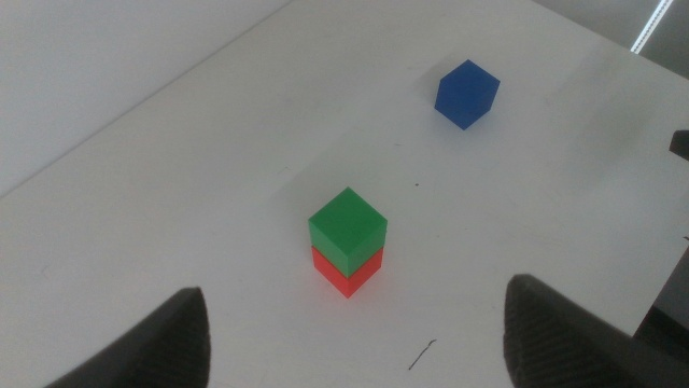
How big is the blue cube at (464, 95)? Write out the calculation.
Physical size: about 6.8 cm
Edges: (449, 117), (482, 70)
Size in pixels = sqrt((482 - 449)^2 + (117 - 70)^2) = 57 px
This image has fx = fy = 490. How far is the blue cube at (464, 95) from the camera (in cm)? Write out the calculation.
Depth = focal length * physical size / size in pixels = 490 * 6.8 / 57 = 58.5 cm
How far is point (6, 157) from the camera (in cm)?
54.1
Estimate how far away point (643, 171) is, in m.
0.572
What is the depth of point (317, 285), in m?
0.509
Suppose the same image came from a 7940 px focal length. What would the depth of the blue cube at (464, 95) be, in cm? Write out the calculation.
Depth = focal length * physical size / size in pixels = 7940 * 6.8 / 57 = 947.2 cm
